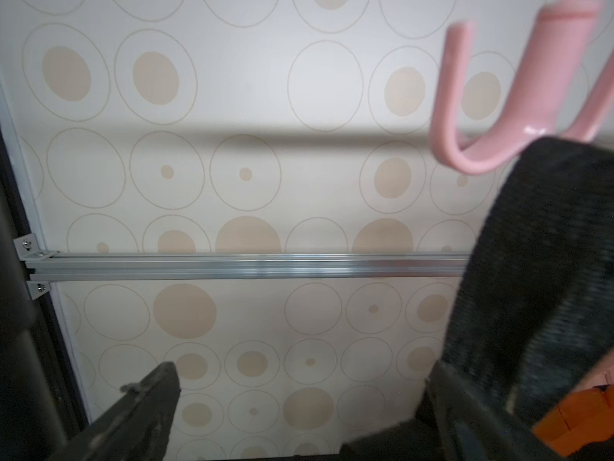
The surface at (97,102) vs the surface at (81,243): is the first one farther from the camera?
no
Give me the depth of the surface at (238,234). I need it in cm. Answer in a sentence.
I'd estimate 40.3 cm.
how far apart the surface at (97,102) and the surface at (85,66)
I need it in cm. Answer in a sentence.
The distance is about 3.9 cm.
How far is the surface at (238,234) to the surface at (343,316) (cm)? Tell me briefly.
Estimated: 23.4 cm.
